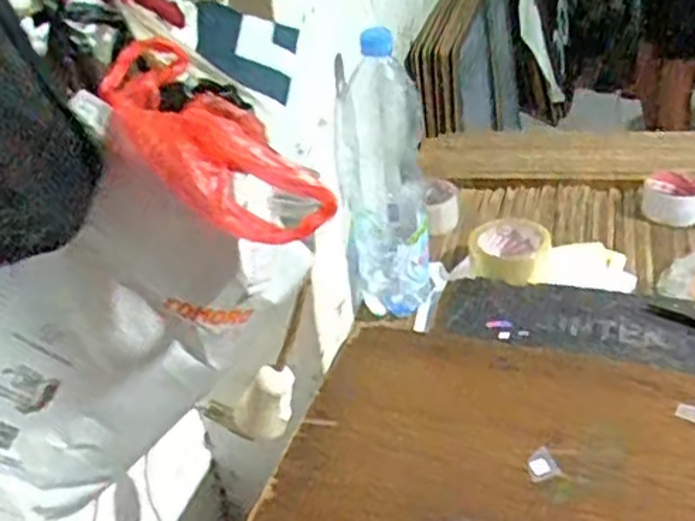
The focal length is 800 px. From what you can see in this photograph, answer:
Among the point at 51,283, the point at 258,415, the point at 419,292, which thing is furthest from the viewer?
the point at 419,292

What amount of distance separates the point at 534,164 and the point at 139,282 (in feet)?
3.225

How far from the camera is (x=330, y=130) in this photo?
827 mm

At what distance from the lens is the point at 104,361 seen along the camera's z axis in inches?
16.81

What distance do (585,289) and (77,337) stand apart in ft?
2.250

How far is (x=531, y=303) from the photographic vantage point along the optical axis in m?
0.945

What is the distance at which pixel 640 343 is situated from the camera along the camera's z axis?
2.848ft

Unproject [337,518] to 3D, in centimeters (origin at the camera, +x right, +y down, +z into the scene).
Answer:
(-0.9, 23.4, 72.6)

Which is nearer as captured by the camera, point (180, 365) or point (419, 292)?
point (180, 365)

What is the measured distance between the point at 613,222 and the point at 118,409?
2.586ft

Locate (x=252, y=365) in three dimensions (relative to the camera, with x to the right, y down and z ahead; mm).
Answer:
(-106, 117, 892)

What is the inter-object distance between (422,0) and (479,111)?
1.271 ft

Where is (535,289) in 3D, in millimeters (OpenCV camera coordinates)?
(227, 35, 965)

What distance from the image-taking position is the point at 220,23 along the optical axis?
1.580 feet

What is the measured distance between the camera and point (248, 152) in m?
0.359

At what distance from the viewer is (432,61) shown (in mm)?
1864

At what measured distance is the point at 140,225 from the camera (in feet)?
1.271

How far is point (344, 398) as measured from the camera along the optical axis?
2.740ft

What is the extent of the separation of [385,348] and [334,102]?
27.6cm

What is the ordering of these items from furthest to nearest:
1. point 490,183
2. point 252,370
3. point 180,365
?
point 490,183 > point 252,370 > point 180,365

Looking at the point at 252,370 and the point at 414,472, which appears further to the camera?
the point at 252,370

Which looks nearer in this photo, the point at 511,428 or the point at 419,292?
the point at 511,428

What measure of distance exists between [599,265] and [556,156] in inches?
13.75
